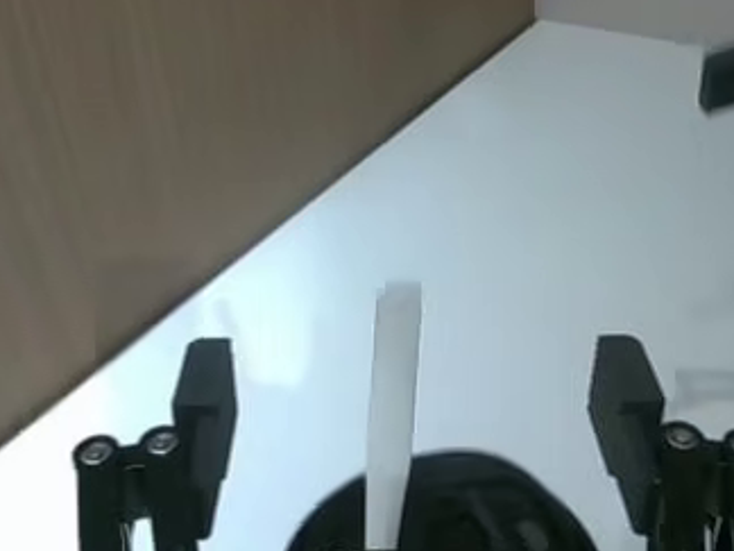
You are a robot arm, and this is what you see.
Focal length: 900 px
Is pixel [57, 198] at a shallower depth than pixel [454, 107]? True or false?
Answer: true
Between pixel [673, 454] and pixel [712, 239], which is further from where the shot was taken?
Answer: pixel [712, 239]
Quick sanity check: pixel [107, 168] more than 40 inches out from the camera? True or false?
Answer: false
What's the spatial distance between pixel [454, 107] and pixel [57, 198] (inches)?
Answer: 14.9
Does pixel [259, 300] fall at a range of less than 50 inches from the camera? True or false?
Answer: true
How far do you reckon pixel [673, 454] is from pixel [107, 168] (inches)?
Answer: 13.4
Estimate the camera's range to pixel [513, 345]. In inches, please.
Answer: 18.9
